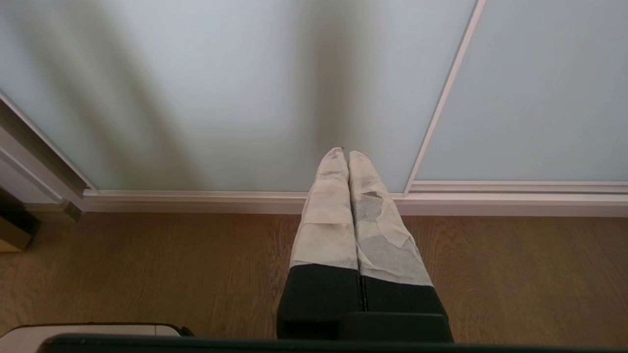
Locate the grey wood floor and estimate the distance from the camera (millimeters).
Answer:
(147,264), 805 millimeters

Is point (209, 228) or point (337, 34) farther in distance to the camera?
point (209, 228)

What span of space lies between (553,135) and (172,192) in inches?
36.83

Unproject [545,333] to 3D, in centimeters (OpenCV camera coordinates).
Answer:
(55.0, 37.6, 75.4)

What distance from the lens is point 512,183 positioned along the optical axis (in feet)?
2.75

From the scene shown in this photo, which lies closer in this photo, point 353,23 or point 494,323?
point 353,23

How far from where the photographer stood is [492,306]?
0.78 metres

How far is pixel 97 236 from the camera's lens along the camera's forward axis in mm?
845

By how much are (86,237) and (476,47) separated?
3.322ft

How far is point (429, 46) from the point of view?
0.51m

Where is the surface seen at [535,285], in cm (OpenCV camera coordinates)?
(57.3, 28.4, 82.5)

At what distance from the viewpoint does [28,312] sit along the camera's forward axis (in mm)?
729

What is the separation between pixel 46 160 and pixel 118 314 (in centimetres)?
40.1

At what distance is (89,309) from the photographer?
738 mm

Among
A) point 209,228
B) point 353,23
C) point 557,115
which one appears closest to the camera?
point 353,23

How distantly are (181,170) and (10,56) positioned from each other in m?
0.36

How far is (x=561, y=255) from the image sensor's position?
34.67 inches

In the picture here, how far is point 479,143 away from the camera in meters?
0.71
